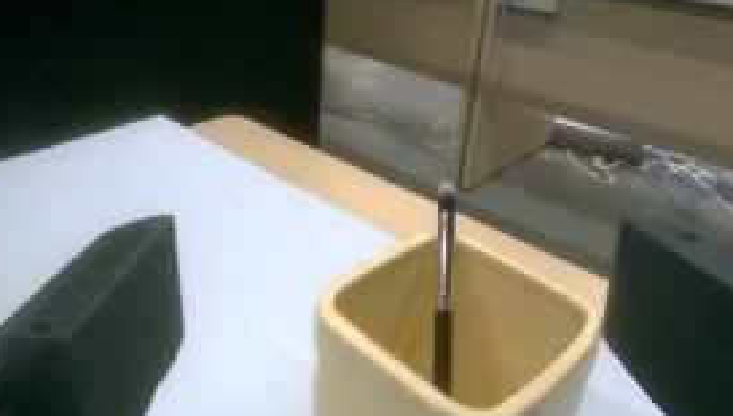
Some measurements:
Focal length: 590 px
I want to know how far the brush at (444, 291) is from the cup at (455, 411).
7.3 cm
I want the one farther from the camera, point (508, 119) or the cup at (455, 411).
point (508, 119)
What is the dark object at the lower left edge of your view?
A gripper finger
Range to the brush at (444, 291)?
23.9 cm
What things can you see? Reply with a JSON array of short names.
["makeup brush", "cream square cup", "gripper fingers", "table", "white sheet", "white cables"]
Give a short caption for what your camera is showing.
Makeup brush standing in a cream cup
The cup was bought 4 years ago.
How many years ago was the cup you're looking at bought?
4 years ago
How far is point (675, 25) from me, looking through this camera?
136.1 cm
